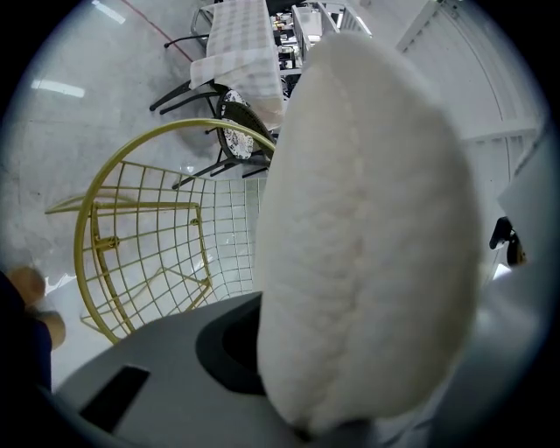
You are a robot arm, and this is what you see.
Operator: Report the depth value at the spot at pixel [252, 201]. Answer in centimetres. Tell me briefly.
Robot: Looks like 171.8 centimeters.
Operator: distance between the spot at pixel [233, 263] and the spot at pixel [252, 201], in centimetres? Answer in a sentence.
Robot: The distance is about 86.7 centimeters.
Operator: Which one is more distant from the lens: the spot at pixel [350, 150] or the spot at pixel [233, 263]? Tell me briefly.
Robot: The spot at pixel [233, 263], I'd say.
Operator: Tell me the distance from the camera to the spot at pixel [191, 290]. Answer in centimetres. Answer in a sentence.
Robot: The camera is 66.8 centimeters from the spot at pixel [191, 290].
